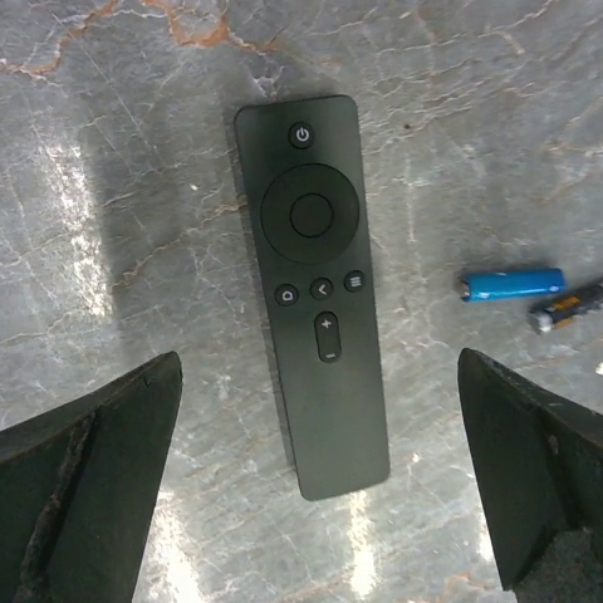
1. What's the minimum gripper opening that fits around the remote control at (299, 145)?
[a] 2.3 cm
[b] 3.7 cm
b
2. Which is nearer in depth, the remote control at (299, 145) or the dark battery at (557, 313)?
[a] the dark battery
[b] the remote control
b
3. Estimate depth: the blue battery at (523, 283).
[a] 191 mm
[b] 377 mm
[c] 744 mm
a
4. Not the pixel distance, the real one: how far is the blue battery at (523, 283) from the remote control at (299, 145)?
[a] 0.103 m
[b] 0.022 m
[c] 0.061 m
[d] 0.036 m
a
